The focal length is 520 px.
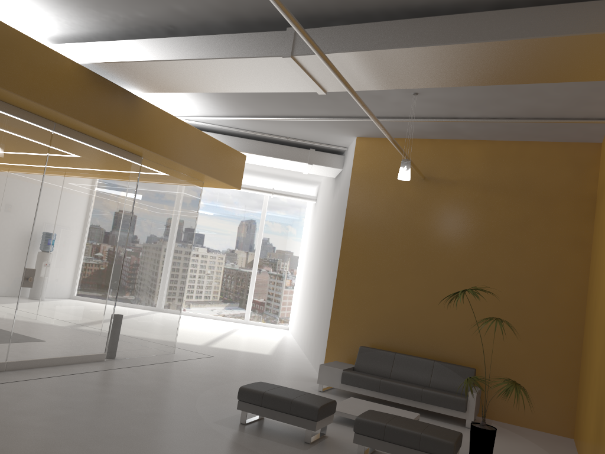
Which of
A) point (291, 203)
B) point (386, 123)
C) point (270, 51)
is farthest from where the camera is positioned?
point (291, 203)

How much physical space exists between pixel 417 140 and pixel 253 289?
9521 millimetres

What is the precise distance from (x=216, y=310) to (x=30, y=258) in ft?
35.0

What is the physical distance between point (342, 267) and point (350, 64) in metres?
4.72

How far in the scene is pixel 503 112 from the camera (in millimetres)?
7521

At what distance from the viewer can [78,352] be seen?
7734mm

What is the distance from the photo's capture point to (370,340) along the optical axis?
915 centimetres

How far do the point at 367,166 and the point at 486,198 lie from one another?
2.18 m

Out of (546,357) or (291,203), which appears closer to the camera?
(546,357)

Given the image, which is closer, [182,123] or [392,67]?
[392,67]

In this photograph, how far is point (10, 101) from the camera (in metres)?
6.29

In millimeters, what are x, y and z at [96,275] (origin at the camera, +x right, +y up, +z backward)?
(-3106, -735, -7903)

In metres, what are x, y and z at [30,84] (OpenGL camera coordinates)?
(-3.15, 1.65, -6.07)

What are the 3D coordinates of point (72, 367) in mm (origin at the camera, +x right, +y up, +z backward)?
(-3261, -1993, -7443)

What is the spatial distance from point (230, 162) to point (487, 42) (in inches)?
240

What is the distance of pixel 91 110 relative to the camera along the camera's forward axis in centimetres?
690

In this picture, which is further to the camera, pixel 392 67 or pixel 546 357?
pixel 546 357

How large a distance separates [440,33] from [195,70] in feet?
9.82

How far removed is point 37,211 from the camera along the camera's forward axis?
6.89 meters

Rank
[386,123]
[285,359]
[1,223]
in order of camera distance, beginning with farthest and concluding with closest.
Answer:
[285,359] → [386,123] → [1,223]

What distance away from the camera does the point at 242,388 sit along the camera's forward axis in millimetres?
5965

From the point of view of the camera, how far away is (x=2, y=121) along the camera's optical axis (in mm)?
6332

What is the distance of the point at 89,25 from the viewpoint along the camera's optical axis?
22.0ft
